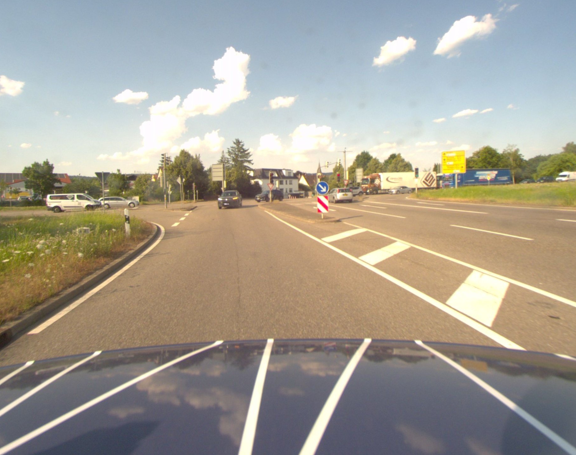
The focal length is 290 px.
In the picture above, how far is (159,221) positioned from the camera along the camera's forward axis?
57.9 ft

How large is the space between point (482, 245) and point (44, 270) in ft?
31.8

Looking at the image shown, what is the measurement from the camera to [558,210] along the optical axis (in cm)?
1471

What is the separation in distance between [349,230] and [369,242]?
7.46ft

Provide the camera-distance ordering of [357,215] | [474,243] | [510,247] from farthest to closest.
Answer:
1. [357,215]
2. [474,243]
3. [510,247]

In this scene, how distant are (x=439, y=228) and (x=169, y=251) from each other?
30.2 ft

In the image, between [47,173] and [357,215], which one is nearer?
[357,215]

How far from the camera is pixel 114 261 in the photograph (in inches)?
265

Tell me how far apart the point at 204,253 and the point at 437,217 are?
1129 centimetres

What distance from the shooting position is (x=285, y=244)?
876 centimetres

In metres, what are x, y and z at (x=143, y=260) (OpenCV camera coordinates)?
(-3.81, 0.85, 7.41)

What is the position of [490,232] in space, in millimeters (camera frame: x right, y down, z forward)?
(6431, 97, 9718)

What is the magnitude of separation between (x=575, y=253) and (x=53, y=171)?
66452 mm

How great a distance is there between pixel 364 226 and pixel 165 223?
36.5 feet

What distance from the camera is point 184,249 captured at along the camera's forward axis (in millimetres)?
8582

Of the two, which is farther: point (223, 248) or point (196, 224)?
point (196, 224)

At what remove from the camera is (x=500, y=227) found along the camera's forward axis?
34.4 ft

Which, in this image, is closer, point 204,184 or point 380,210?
point 380,210

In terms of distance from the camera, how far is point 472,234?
931cm

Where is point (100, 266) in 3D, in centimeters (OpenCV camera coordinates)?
(-408, 83, 610)

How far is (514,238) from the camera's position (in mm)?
8434

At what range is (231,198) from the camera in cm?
2490

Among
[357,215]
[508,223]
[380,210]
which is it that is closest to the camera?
[508,223]
